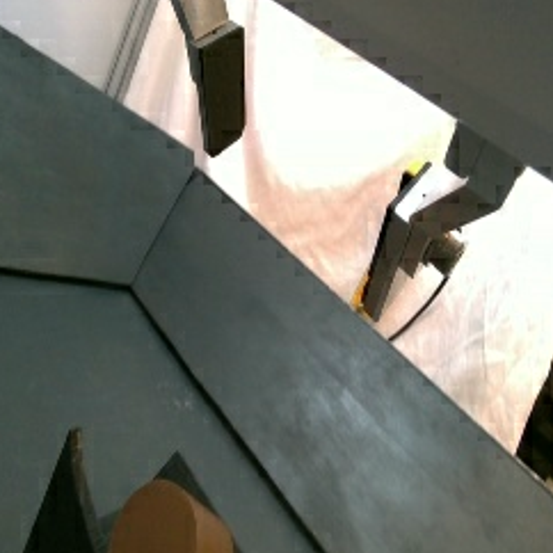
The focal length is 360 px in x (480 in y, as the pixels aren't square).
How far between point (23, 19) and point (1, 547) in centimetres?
85.6

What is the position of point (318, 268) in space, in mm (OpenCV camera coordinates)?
(73, -10, 621)

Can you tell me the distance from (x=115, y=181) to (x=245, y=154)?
276 millimetres

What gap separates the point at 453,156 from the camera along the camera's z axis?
3.51 inches

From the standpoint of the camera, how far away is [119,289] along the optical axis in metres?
0.50

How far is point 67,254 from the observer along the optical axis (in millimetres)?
427

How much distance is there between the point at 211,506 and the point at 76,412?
13.5 centimetres

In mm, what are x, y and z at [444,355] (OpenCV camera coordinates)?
(221, 78, 472)

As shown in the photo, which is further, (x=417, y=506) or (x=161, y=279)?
(x=161, y=279)

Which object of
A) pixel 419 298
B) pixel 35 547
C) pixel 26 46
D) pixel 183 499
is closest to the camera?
pixel 183 499

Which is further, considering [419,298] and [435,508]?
[419,298]

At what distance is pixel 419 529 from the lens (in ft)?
1.15

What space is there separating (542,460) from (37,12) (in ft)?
15.42

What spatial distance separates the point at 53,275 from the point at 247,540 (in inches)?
12.29

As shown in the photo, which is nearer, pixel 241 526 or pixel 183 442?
pixel 241 526

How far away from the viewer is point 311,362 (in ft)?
1.46

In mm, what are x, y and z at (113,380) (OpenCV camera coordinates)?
(-164, 78, 355)

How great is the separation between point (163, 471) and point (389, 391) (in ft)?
0.89

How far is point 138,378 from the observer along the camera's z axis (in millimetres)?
380

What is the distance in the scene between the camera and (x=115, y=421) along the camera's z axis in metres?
0.32

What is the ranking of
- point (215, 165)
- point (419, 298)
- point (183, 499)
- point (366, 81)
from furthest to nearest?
1. point (215, 165)
2. point (366, 81)
3. point (419, 298)
4. point (183, 499)

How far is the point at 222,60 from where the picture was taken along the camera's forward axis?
0.14m

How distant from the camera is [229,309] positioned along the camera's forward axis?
1.582ft
